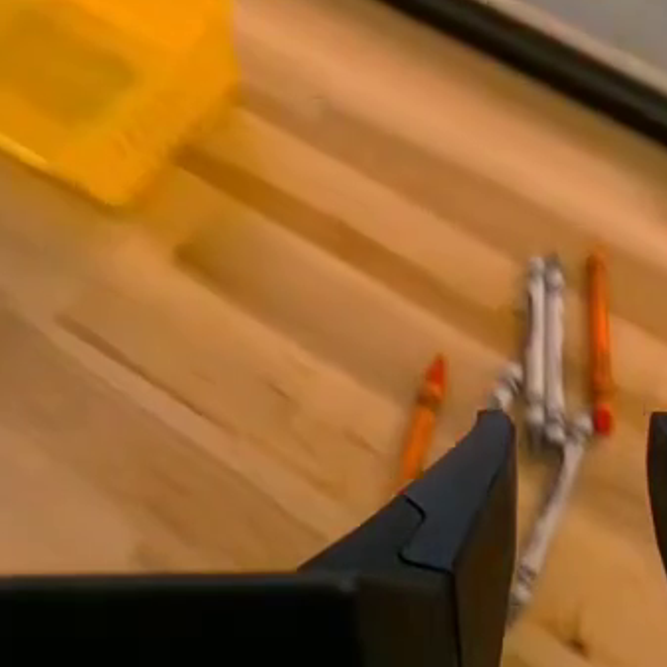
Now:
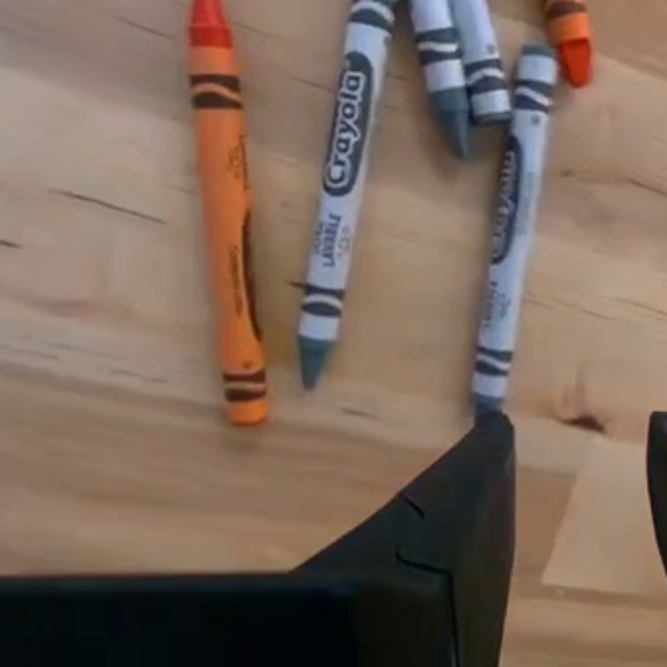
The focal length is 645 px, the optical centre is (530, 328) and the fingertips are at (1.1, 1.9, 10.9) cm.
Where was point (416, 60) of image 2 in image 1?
[522, 405]
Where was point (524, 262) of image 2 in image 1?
[555, 520]
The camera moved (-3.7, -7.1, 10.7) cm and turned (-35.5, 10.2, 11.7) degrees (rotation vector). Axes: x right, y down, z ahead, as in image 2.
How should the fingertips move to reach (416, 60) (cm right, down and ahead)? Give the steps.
Same point in image 1: (522, 405)
Lens distortion: small
With the camera's turn undone = (522, 405) rotated by (35.5, -10.2, -11.7) degrees = (366, -12)
Shift in y = -12 - 60 = -72 px
Pixels from centre = -12 - 328 = -340 px
Depth = (focal length * move down - pixels from centre * move ahead) / shift = (645 * (-7.1) - (-340) * 10.7) / (-72) = (-4579.5 - (-3638)) / (-72) = -941.5 / (-72) = 13.1 cm
Right of the camera = (x - centre x) * depth / focal length = (416 - 530) * 13.1 / 645 = -2.3 cm
Down from the camera = (y - centre y) * depth / focal length = (60 - 328) * 13.1 / 645 = -5.4 cm
From the fingertips = (right, down, depth) - fingertips = (-2.3, -5.4, 13.1) - (1.1, 1.9, 10.9) = (-3.4, -7.3, 2.2) cm
Between the fingers? no
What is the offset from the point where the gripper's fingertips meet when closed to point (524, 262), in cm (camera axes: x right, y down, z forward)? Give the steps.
Same point in image 1: (555, 520)
Lens distortion: small
With the camera's turn undone = (555, 520) rotated by (35.5, -10.2, -11.7) degrees = (433, 112)
Shift in y = 112 - 262 = -150 px
Pixels from centre = 112 - 328 = -216 px
Depth = (focal length * move down - pixels from centre * move ahead) / shift = (645 * (-7.1) - (-216) * 10.7) / (-150) = (-4579.5 - (-2311.2)) / (-150) = -2268.3 / (-150) = 15.1 cm
Right of the camera = (x - centre x) * depth / focal length = (524 - 530) * 15.1 / 645 = -0.1 cm
Down from the camera = (y - centre y) * depth / focal length = (262 - 328) * 15.1 / 645 = -1.5 cm
From the fingertips = (right, down, depth) - fingertips = (-0.1, -1.5, 15.1) - (1.1, 1.9, 10.9) = (-1.2, -3.4, 4.2) cm
Between the fingers? no
